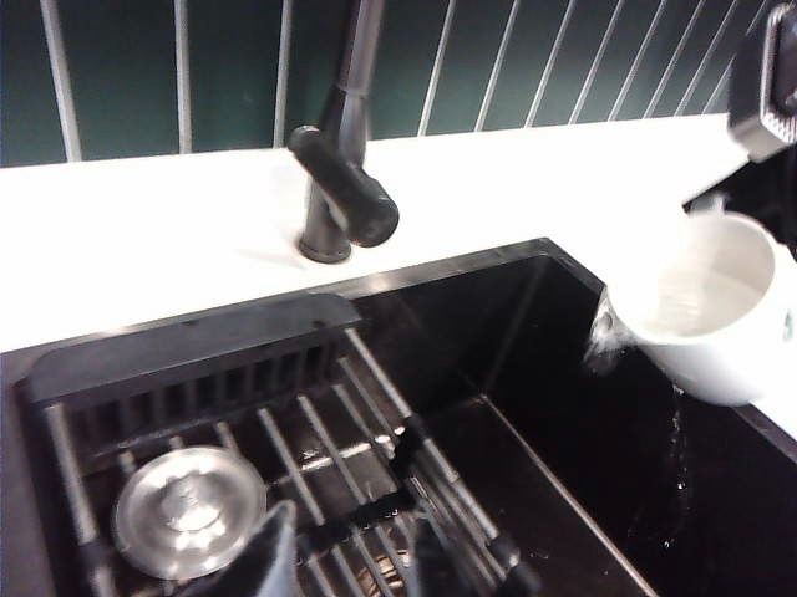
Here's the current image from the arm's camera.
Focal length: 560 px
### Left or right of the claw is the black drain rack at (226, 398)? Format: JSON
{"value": "left"}

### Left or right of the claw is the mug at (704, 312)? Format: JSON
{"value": "right"}

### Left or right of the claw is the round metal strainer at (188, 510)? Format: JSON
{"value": "left"}

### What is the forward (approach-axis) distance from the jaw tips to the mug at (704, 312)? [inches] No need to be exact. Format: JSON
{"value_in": 9}

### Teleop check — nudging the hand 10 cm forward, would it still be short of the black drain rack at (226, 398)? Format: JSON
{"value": true}

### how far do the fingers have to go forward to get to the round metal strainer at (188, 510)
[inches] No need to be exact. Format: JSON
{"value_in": 7}

